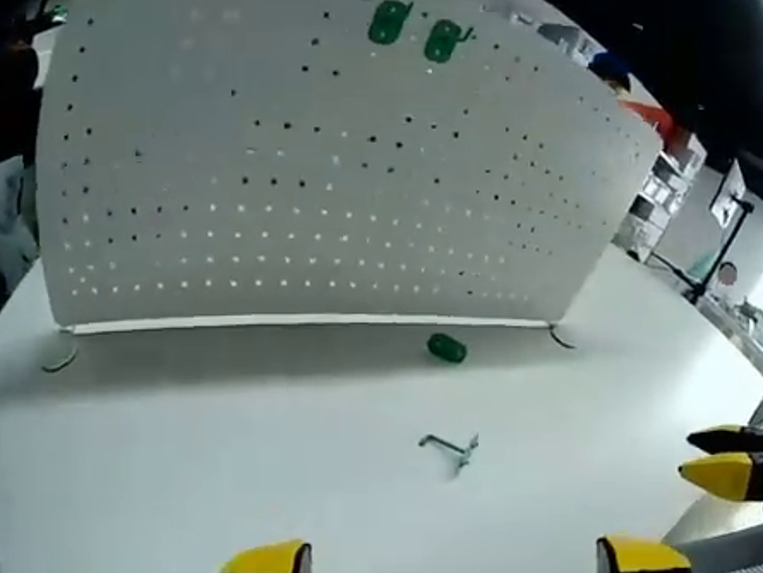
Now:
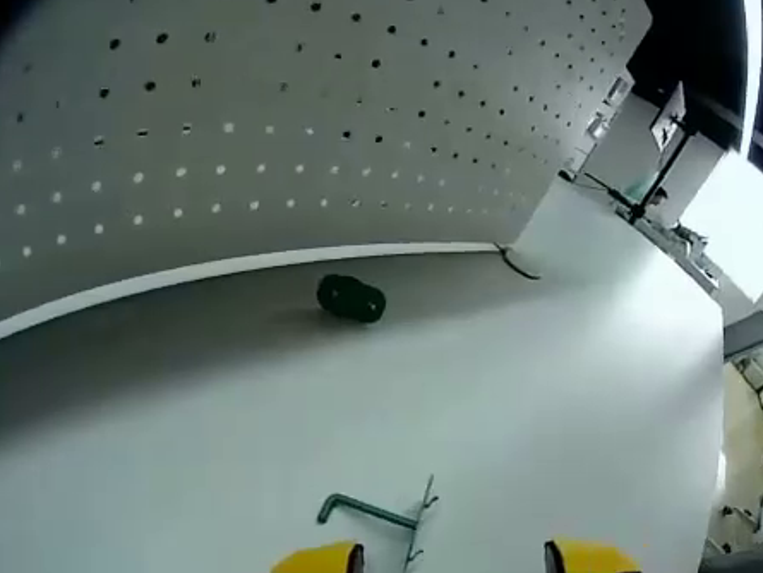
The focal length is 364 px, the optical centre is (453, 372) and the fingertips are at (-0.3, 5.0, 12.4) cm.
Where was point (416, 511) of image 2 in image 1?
[467, 447]
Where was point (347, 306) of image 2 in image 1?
[443, 351]
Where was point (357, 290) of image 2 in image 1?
[449, 343]
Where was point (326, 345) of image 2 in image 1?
[429, 371]
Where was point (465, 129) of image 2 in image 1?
[515, 226]
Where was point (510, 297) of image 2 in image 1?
[550, 358]
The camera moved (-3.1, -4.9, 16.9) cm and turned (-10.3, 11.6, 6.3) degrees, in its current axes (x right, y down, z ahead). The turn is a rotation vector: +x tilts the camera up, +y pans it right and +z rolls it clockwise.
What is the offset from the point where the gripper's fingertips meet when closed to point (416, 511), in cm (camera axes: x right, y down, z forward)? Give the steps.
Match in image 1: (467, 447)
Lens distortion: small
With the camera's turn undone = (467, 447) rotated by (10.3, -11.6, -6.3) degrees = (398, 383)
Parallax in y = 383 - 511 = -128 px
Pixels from centre = 383 - 372 = 11 px
Depth = (focal length × move down - pixels from centre × move ahead) / parallax = (364 × (-4.9) - 11 × 16.9) / (-128) = (-1783.6 - 185.9) / (-128) = -1969.5 / (-128) = 15.4 cm
Right of the camera ≈ -1.6 cm
Down from the camera ≈ 6.2 cm
Offset = (right, down, depth) - fingertips = (-1.6, 6.2, 15.4) - (-0.3, 5.0, 12.4) = (-1.3, 1.2, 3.0) cm
Between the fingers? no
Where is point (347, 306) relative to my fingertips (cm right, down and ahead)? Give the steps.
Match in image 1: (443, 351)
Lens distortion: too large to triangulate
Depth by eye ≈ 21.7 cm
Right of the camera ≈ -6.6 cm
Down from the camera ≈ -4.1 cm
Offset = (right, down, depth) - fingertips = (-6.6, -4.1, 21.7) - (-0.3, 5.0, 12.4) = (-6.3, -9.1, 9.3) cm
Between the fingers? no
